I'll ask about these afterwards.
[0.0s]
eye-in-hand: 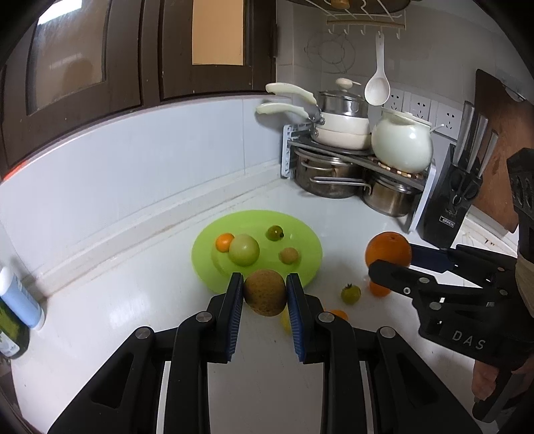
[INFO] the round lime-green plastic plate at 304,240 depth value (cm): 36
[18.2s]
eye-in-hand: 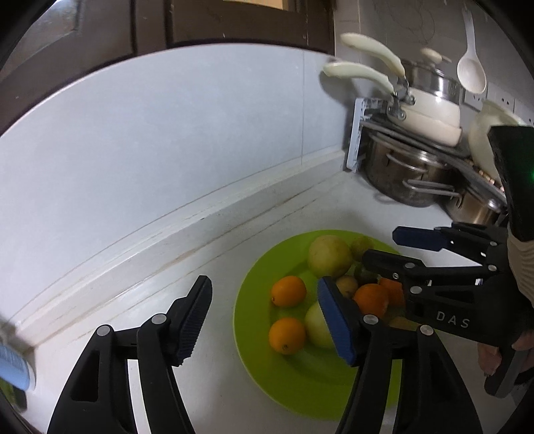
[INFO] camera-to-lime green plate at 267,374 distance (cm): 14
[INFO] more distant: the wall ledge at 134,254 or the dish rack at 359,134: dish rack
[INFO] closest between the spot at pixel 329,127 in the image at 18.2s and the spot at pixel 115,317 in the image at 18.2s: spot at pixel 115,317 in the image at 18.2s
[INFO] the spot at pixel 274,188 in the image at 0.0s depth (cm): 56
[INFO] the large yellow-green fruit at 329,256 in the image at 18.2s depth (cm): 20
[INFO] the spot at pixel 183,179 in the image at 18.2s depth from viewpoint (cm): 22
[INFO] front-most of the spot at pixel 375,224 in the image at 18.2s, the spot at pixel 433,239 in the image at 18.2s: spot at pixel 433,239 in the image at 18.2s
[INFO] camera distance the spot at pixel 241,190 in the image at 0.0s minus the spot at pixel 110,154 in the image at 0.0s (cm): 26
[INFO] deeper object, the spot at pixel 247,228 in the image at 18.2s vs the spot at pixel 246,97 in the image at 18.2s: spot at pixel 247,228 in the image at 18.2s
